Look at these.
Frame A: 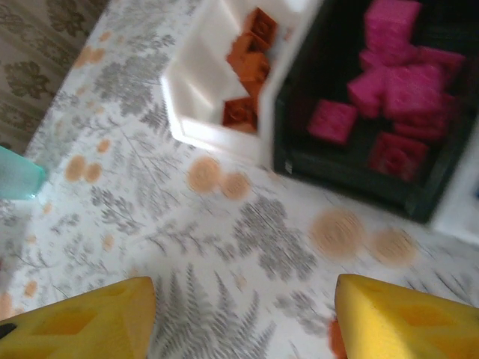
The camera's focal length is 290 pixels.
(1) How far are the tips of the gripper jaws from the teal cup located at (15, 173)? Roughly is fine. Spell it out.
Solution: Seventeen inches.
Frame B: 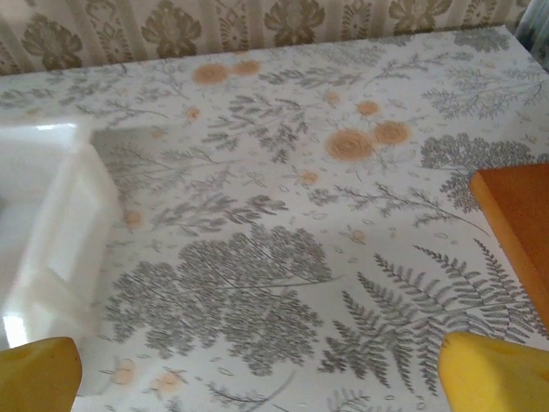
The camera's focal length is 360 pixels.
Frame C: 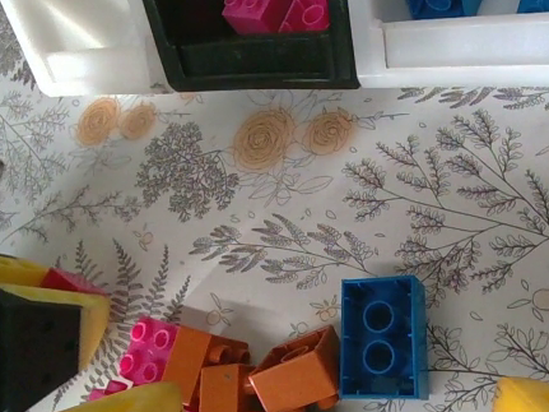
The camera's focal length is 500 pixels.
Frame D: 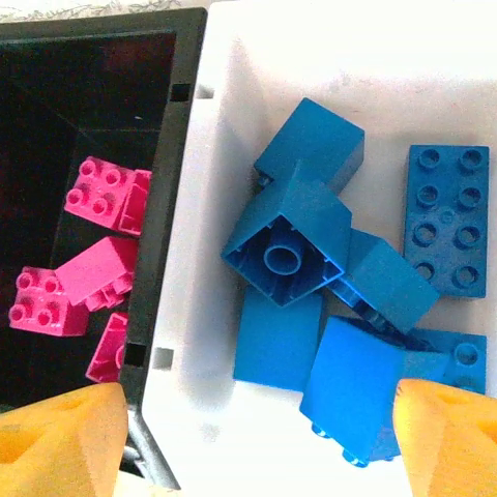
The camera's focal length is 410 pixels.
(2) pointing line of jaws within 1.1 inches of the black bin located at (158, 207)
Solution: No.
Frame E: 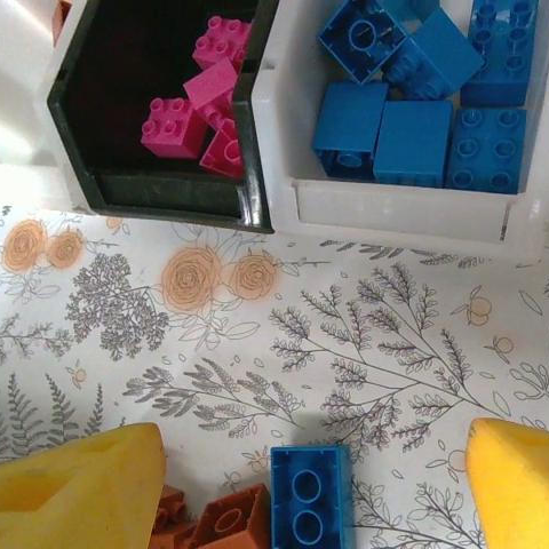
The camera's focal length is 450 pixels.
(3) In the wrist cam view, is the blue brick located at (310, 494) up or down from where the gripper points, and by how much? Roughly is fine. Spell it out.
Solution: Four inches down.
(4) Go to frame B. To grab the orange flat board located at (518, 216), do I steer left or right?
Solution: Right.
